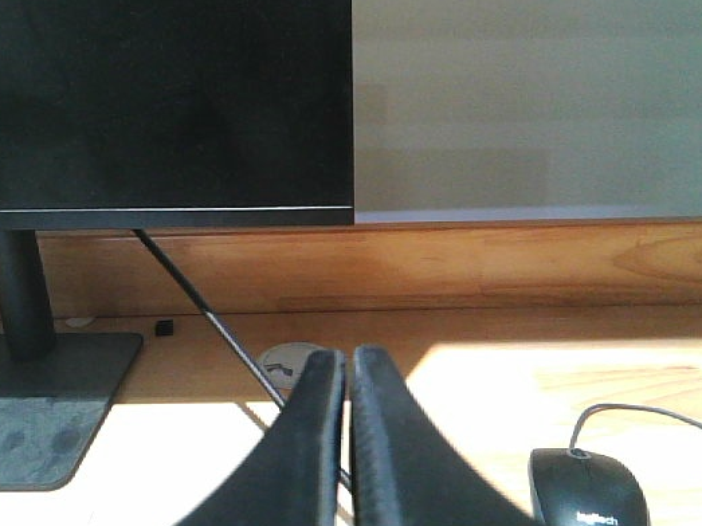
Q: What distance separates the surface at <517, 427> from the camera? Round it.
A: 48 centimeters
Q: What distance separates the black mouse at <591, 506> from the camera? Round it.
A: 37 centimeters
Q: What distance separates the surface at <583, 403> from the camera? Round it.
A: 51 centimeters
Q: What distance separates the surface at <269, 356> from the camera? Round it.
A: 56 centimeters
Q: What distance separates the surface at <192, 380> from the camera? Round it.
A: 53 centimeters
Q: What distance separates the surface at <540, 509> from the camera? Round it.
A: 38 centimeters
